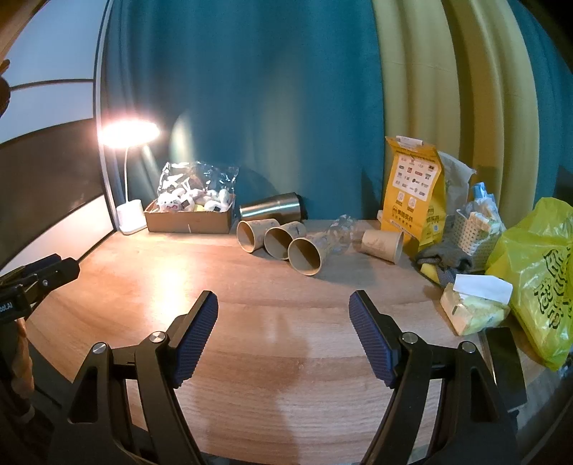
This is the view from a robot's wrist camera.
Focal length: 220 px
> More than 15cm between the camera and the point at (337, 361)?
Yes.
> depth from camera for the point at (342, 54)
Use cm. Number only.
42.4
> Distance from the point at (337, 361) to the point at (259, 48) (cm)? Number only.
69.3
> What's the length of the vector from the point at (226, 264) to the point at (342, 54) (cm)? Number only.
60.8
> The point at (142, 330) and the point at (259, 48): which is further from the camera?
point at (259, 48)
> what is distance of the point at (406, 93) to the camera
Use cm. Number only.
45.4
